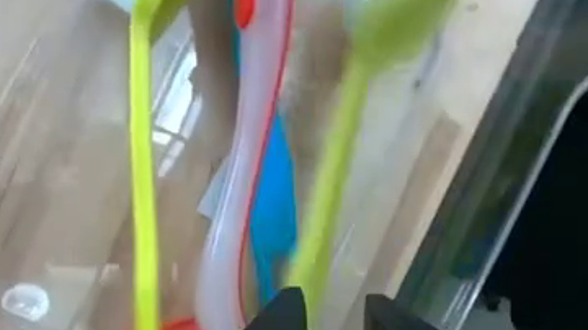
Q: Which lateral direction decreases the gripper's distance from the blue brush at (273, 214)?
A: Left
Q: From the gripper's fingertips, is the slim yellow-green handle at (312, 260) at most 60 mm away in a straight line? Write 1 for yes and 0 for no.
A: 0
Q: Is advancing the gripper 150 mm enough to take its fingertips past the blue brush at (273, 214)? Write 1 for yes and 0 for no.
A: 1
